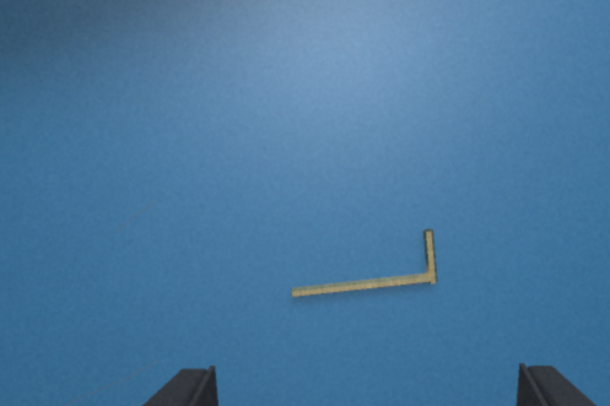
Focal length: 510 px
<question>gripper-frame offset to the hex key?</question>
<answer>Right: 0.006 metres / up: 0.001 metres / forward: 0.067 metres.</answer>
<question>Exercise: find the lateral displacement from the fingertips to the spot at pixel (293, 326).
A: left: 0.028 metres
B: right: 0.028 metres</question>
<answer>A</answer>
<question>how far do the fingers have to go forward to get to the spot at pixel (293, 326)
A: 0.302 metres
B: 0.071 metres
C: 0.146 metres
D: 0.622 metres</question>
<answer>B</answer>
